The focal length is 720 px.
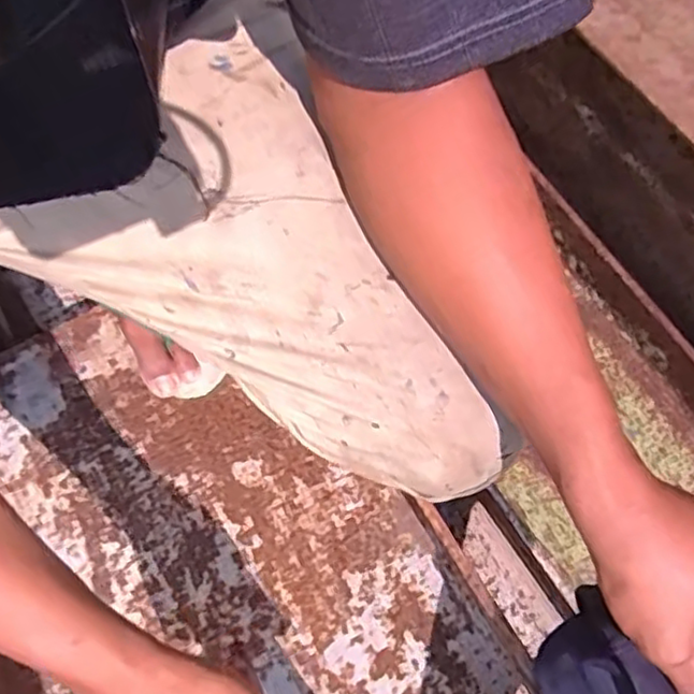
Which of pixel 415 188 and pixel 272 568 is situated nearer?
pixel 415 188

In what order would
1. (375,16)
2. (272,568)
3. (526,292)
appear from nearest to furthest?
(375,16) < (526,292) < (272,568)

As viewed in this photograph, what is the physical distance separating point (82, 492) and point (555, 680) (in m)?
0.444

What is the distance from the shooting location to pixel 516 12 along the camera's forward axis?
0.320 meters

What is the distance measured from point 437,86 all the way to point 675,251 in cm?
59.9

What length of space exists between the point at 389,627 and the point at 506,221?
353 mm

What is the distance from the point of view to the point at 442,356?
39.4 centimetres

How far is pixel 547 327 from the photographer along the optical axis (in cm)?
34.4

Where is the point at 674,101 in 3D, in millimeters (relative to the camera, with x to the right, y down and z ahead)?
(302, -224, 663)

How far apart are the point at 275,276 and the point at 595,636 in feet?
0.857

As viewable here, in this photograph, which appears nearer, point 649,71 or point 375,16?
point 375,16

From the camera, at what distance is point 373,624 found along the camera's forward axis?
0.557 metres

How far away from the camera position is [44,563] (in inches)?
15.17

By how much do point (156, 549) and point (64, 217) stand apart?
12.36 inches

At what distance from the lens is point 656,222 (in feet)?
2.773

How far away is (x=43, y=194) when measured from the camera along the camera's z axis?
27.9 cm

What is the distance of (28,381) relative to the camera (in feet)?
2.308

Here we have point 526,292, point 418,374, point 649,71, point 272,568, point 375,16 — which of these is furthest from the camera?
point 649,71

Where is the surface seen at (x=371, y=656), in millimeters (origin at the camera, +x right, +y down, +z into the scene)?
(19, 245, 547)

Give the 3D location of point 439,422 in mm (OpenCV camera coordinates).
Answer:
(52, 43, 394)

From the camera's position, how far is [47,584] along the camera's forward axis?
1.241ft

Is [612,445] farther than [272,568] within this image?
No

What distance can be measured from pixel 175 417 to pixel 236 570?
0.155 metres
